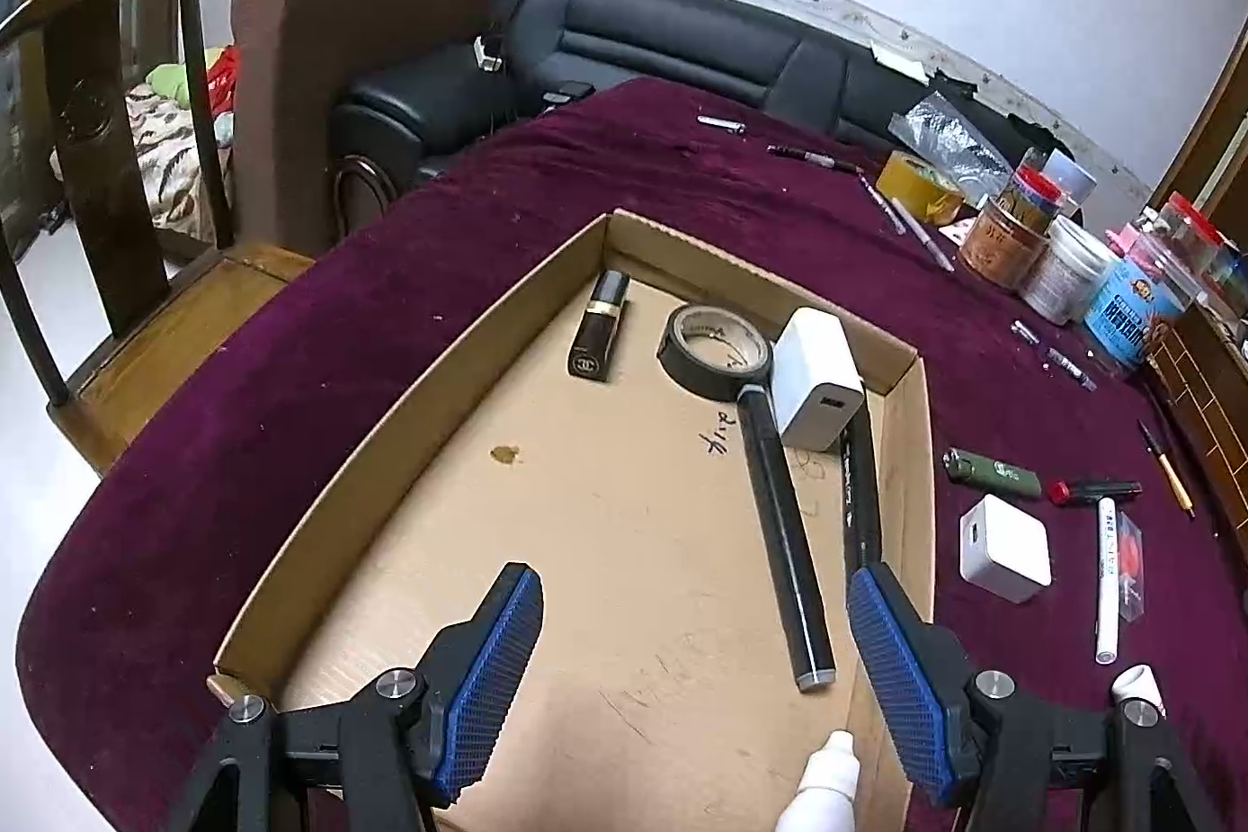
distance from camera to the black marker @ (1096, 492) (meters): 0.33
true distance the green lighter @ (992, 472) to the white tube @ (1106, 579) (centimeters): 11
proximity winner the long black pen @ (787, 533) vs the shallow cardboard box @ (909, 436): long black pen
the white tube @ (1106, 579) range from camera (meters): 0.27
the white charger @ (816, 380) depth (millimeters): 239
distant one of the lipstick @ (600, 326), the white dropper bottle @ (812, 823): lipstick
